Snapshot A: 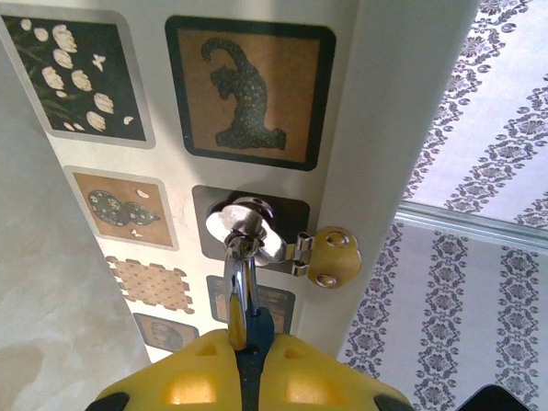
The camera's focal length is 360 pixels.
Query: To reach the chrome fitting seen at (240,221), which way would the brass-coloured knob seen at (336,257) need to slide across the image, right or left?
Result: Left.
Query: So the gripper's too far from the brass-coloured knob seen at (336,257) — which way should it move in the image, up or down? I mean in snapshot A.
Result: Up.
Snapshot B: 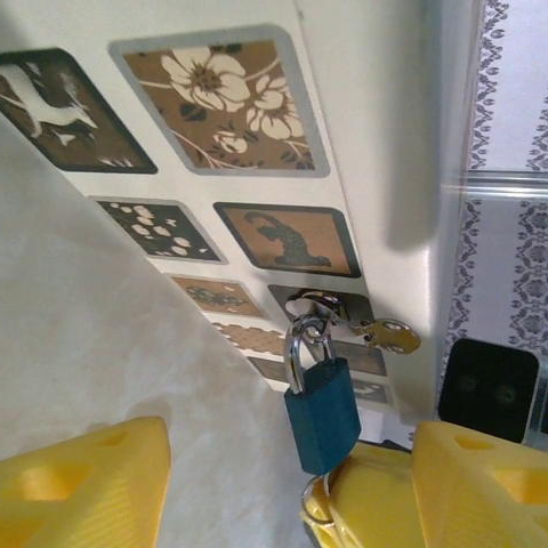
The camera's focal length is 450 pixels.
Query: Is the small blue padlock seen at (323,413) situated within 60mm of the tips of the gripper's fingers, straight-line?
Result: Yes.
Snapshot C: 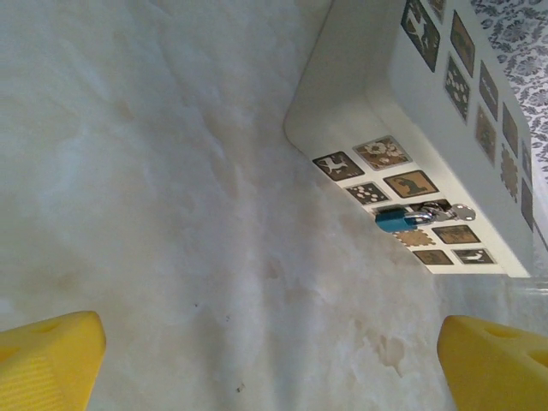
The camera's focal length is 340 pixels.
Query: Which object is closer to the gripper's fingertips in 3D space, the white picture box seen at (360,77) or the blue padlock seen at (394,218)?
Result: The white picture box.
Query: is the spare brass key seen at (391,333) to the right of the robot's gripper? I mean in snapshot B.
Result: Yes.
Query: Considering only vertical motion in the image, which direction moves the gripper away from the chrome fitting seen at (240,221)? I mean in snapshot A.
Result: Down.
